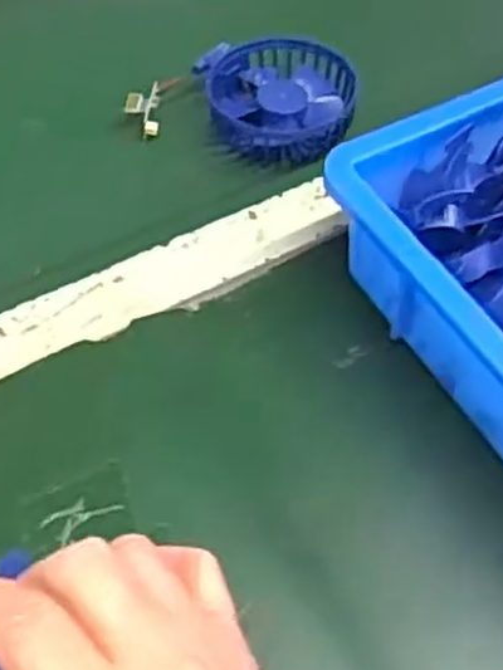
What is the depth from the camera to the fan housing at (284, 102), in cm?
56.2
